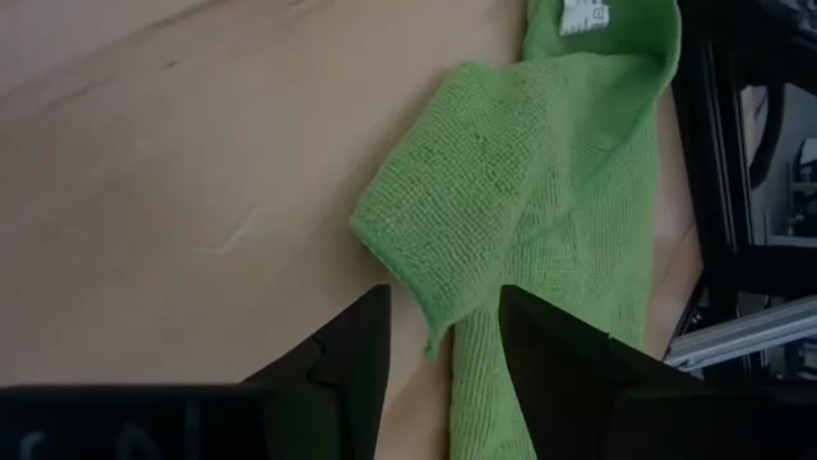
Where should a highlight box go to cover the small white tag at (577,18), left or right?
Options: left | right
right
Is there more horizontal room between the small white tag at (577,18) and the left edge of the photo than between it and the right edge?
Options: no | yes
yes
